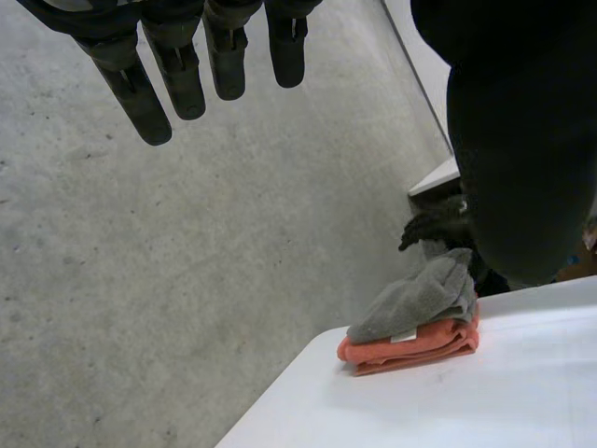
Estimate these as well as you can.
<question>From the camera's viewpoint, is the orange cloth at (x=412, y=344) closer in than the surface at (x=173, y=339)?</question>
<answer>yep</answer>
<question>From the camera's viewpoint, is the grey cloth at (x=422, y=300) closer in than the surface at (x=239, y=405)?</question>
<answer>yep</answer>
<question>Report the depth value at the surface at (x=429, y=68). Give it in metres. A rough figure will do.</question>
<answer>2.40</answer>
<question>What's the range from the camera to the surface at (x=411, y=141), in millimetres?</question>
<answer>2023</answer>
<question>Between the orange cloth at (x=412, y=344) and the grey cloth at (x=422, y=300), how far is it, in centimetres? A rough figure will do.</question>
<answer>7</answer>
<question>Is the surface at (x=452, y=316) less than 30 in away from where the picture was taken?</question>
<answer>yep</answer>
